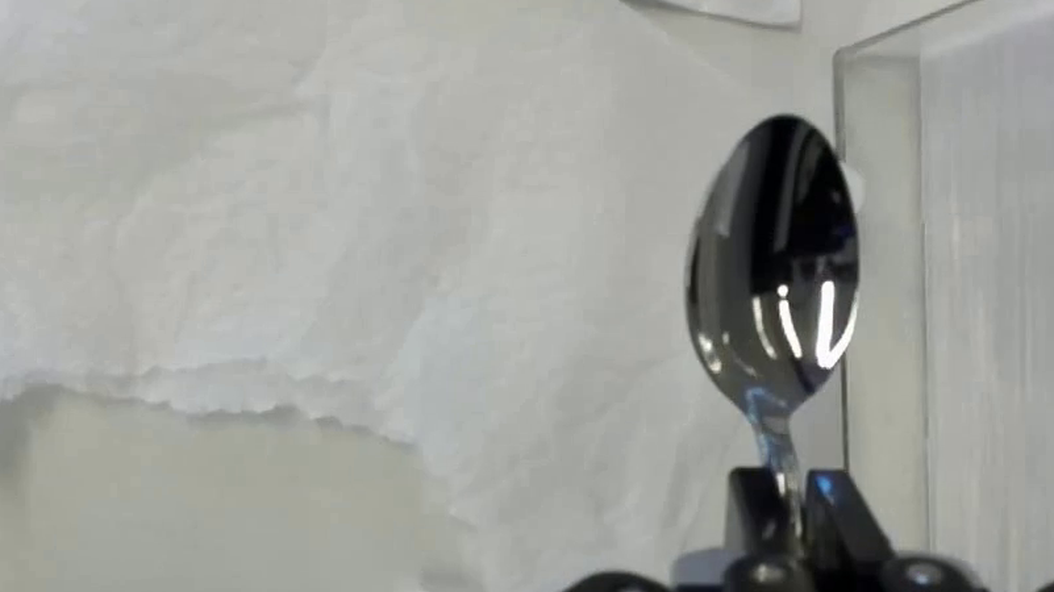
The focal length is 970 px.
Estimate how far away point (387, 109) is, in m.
0.241
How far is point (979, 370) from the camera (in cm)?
30.0
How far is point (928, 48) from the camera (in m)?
0.301
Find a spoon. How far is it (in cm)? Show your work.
Pixel: (773, 263)
Edge pixels: (686, 292), (856, 308)
Span in pixels = sqrt((856 - 686)^2 + (308 - 292)^2) = 171 px
Physical span ≈ 3.3 cm
Distance = focal length * physical span / span in pixels = 970 * 3.3 / 171 = 18.7 cm
